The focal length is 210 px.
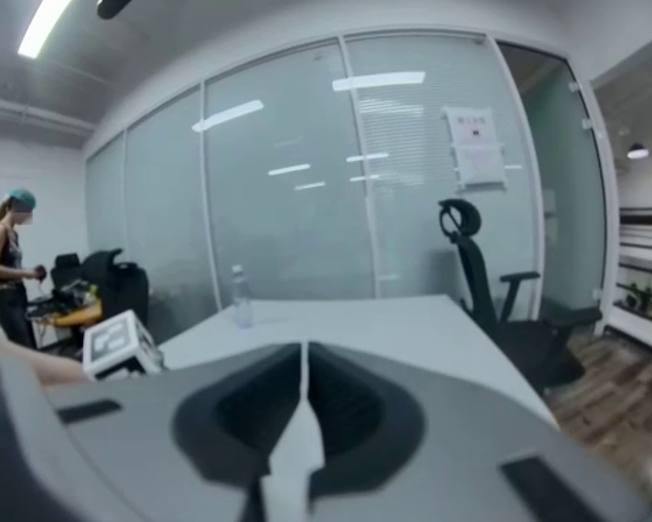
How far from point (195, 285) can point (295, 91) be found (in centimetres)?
156.0

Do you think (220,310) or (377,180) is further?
(220,310)

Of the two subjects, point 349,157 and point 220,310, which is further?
point 220,310

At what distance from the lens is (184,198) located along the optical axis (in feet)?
4.23

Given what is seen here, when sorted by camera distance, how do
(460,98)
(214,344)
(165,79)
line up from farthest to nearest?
1. (165,79)
2. (460,98)
3. (214,344)

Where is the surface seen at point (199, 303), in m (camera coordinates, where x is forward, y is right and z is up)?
(1.411, -0.972, -0.346)

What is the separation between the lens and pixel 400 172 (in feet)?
3.48

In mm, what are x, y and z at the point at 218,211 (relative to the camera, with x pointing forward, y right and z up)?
(1264, -733, 334)

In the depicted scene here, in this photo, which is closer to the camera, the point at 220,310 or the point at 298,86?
the point at 298,86

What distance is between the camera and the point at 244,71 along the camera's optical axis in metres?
1.06

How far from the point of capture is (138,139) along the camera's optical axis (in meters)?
1.28

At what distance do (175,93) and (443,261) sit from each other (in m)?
2.42

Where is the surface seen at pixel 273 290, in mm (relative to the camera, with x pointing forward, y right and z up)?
(1290, -336, -197)

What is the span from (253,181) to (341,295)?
902 mm

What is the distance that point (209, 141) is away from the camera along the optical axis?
119.1 cm

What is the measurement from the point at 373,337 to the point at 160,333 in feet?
6.67

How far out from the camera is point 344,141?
1.07 m

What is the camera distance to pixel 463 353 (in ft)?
1.49

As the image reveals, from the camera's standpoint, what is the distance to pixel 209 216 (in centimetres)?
127.9

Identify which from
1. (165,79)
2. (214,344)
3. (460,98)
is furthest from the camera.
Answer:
(165,79)

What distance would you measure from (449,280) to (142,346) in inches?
51.84

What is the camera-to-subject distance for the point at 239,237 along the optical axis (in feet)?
4.16

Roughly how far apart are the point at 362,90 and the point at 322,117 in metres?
0.30
